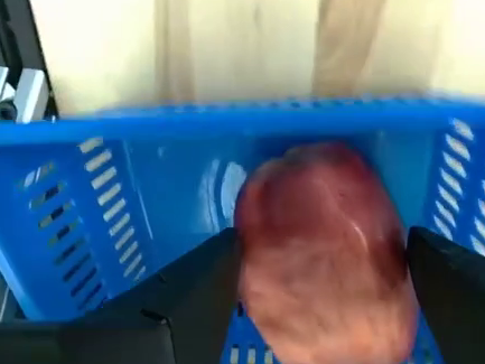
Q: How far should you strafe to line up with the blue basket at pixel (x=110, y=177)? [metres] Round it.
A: 0.09 to the left
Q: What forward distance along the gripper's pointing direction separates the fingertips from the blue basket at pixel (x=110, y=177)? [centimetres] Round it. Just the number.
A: 5
